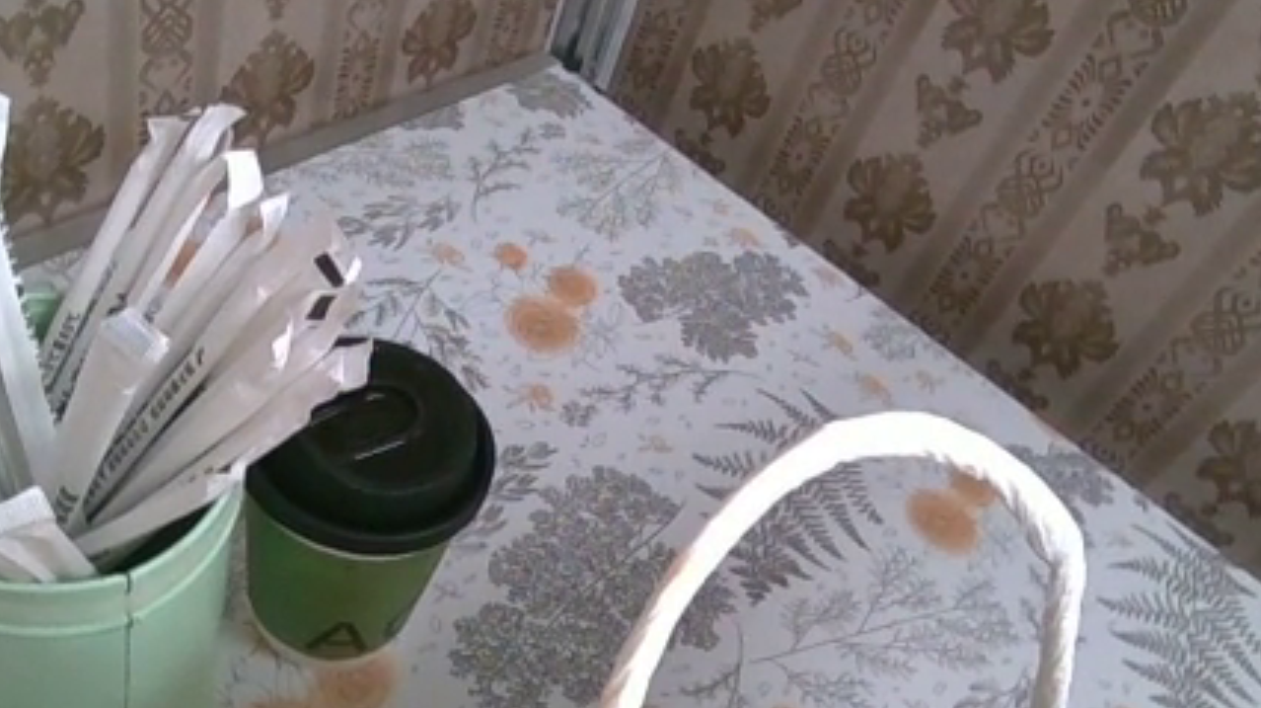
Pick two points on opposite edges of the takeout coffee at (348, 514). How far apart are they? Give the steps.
Physical size ≈ 12.2 cm
Opposite edges: (267, 635), (446, 370)
Size in pixels = √((446 - 267)² + (635 - 370)²) = 320 px
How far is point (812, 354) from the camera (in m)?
0.677
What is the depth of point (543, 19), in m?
0.834
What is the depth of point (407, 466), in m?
0.378
